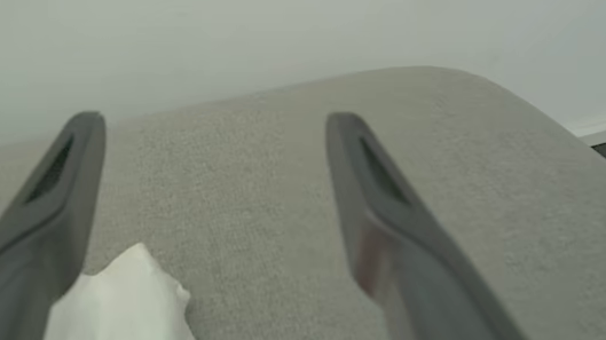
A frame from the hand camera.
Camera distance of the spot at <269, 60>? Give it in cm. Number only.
63.4
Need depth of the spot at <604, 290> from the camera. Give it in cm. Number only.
29.9
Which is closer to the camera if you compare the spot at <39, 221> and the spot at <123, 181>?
spot at <39, 221>
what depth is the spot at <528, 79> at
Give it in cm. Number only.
78.5
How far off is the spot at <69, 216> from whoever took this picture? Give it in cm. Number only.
8.2
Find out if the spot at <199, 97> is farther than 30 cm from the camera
yes
